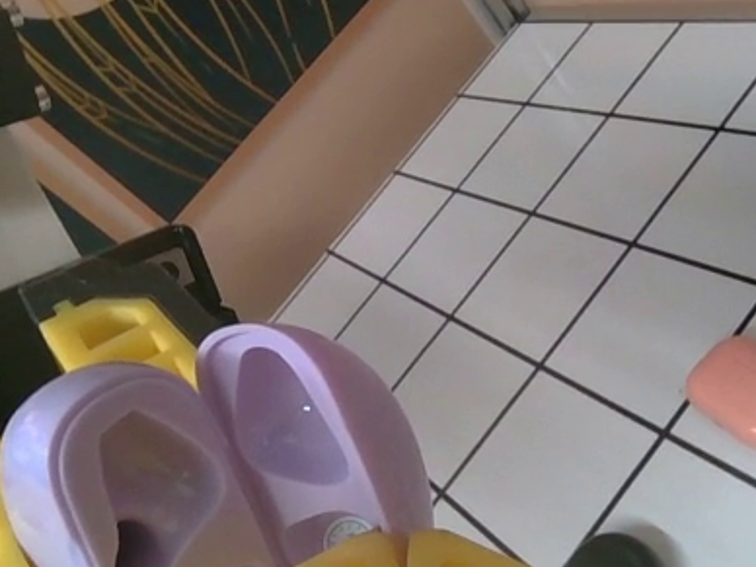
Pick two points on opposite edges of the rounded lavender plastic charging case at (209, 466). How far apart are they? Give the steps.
Physical size ≈ 4.8 cm
Endpoints: (22, 544), (389, 392)
Size in the image = √((389 - 22)² + (544 - 392)²) = 397 px
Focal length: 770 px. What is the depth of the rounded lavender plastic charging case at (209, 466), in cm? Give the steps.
Distance = focal length × physical size / size in the image = 770 × 4.8 / 397 = 9.3 cm
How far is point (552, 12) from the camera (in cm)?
75.7
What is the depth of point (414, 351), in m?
0.569
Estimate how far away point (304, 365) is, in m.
0.087
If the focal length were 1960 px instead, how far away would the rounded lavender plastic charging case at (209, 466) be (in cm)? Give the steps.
Distance = focal length × physical size / size in the image = 1960 × 4.8 / 397 = 23.7 cm
